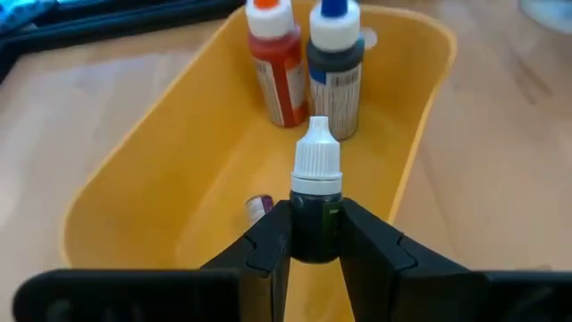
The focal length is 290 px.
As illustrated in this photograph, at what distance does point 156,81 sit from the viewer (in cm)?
29.3

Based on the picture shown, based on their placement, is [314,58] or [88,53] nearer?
[314,58]

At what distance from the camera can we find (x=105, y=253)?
0.146 meters

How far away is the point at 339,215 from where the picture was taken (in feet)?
0.322

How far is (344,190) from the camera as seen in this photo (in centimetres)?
19.6

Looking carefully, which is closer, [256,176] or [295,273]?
[295,273]

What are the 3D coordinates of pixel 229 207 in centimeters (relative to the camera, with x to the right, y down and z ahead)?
(-4.2, 3.1, 20.3)

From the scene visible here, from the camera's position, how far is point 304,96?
0.214 m

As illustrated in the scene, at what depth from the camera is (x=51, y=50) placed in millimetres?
359

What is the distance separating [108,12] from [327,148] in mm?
396

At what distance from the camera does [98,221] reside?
0.144 metres

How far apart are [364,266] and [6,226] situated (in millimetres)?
290

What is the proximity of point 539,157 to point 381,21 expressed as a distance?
13.4cm

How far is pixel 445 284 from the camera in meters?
0.044

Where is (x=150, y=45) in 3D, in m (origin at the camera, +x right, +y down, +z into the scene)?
(-0.158, -0.135, 0.328)

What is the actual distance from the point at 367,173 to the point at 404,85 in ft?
0.213

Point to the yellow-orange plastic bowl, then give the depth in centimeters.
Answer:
(179, 153), 17.9 centimeters

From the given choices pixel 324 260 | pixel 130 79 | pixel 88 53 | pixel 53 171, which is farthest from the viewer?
pixel 88 53

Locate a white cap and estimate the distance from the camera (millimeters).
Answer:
(316, 163), 97 millimeters
